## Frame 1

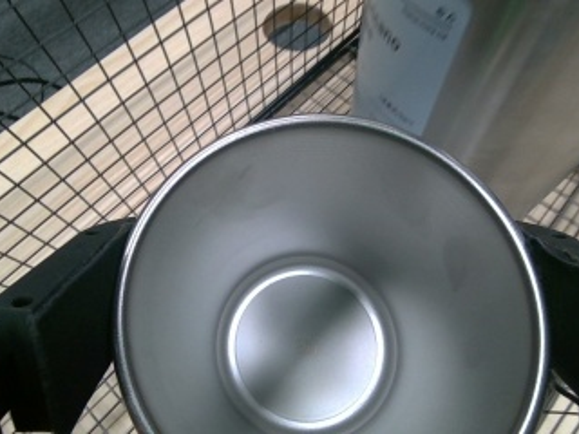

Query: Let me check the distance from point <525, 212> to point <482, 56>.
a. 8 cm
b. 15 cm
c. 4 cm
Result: a. 8 cm
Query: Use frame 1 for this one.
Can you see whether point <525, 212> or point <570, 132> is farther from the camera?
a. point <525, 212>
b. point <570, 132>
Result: a. point <525, 212>
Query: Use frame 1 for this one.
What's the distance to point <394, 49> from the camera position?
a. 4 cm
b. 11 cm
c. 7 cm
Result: b. 11 cm
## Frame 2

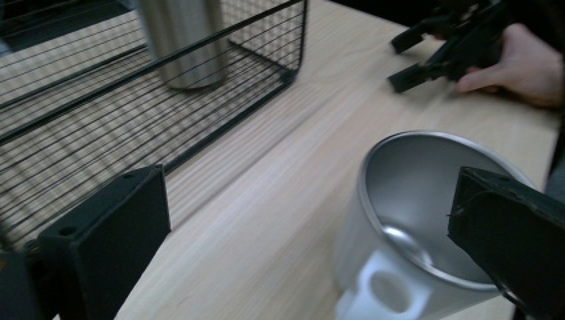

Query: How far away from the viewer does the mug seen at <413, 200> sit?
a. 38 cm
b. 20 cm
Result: b. 20 cm
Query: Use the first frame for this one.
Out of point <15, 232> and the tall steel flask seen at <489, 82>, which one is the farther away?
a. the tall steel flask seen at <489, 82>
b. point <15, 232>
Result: b. point <15, 232>
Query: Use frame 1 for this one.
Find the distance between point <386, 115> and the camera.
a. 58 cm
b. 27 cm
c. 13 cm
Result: c. 13 cm
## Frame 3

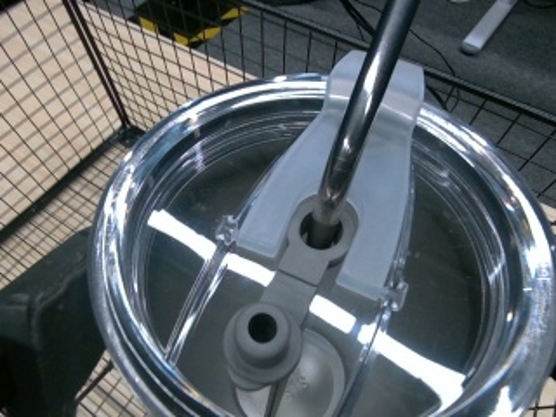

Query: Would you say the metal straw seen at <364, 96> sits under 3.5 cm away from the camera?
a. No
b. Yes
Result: a. No
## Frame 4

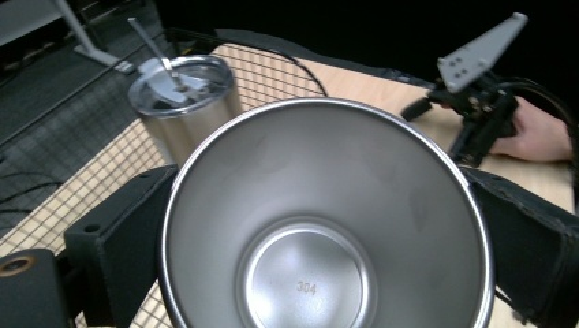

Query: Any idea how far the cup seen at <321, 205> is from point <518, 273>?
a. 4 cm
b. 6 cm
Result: b. 6 cm
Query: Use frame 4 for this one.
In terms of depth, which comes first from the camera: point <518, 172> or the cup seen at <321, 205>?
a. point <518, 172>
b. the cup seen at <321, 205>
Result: b. the cup seen at <321, 205>
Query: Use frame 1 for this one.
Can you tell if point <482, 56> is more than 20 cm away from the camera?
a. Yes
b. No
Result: b. No
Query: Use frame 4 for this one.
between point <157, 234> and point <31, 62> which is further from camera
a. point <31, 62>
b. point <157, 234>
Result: a. point <31, 62>
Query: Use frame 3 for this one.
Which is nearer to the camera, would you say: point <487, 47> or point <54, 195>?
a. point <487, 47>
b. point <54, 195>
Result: b. point <54, 195>
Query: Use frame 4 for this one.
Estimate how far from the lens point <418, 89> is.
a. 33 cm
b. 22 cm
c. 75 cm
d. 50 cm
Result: d. 50 cm
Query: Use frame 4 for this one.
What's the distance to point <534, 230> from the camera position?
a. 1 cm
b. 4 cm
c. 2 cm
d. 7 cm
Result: d. 7 cm
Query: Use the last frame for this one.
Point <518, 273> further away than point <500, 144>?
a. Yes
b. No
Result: b. No
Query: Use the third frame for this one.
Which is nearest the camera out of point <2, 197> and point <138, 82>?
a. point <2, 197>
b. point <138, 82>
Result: a. point <2, 197>
